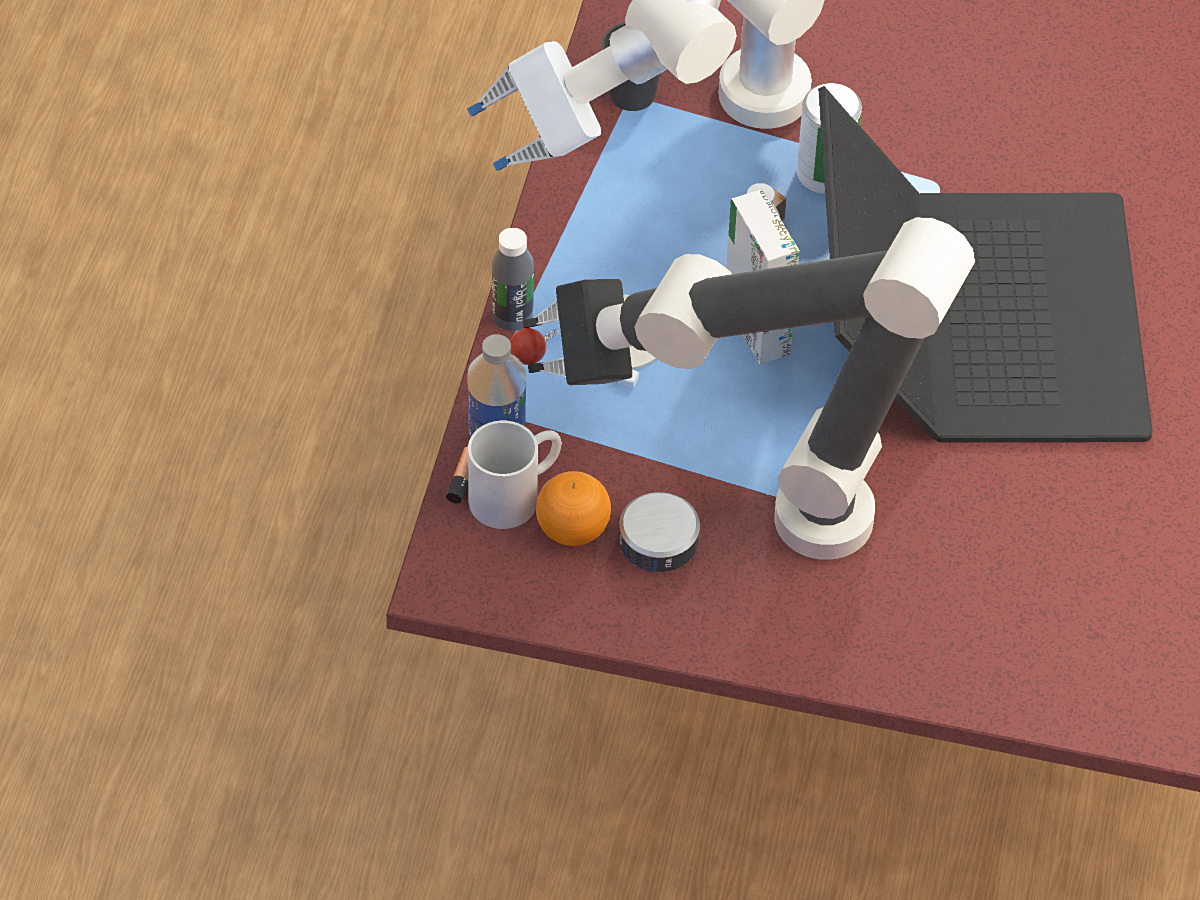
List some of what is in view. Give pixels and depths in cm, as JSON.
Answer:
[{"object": "laptop", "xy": [1015, 309], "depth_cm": 440.9}, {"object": "battery", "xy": [459, 480], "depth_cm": 424.6}]

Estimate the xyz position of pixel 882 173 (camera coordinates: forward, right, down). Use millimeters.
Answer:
(4428, 314, -307)

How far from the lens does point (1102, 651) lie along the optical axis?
415.0cm

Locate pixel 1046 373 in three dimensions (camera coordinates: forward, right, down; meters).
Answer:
(4.354, 0.488, -0.084)

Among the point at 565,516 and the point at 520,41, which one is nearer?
the point at 565,516

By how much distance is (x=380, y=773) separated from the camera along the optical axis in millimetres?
4765

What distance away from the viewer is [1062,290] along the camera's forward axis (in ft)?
14.524

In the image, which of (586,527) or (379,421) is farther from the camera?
(379,421)

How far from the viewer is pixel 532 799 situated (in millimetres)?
4747

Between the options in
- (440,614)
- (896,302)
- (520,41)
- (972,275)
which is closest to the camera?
(896,302)

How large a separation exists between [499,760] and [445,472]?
61.5 cm

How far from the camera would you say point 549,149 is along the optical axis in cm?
424.6

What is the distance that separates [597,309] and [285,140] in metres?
1.318

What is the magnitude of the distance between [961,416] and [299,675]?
0.976 m

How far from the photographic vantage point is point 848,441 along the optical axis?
4069 millimetres

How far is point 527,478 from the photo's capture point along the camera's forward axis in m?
4.178

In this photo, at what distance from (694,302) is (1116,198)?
0.699 metres

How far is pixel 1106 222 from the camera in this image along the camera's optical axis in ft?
14.725
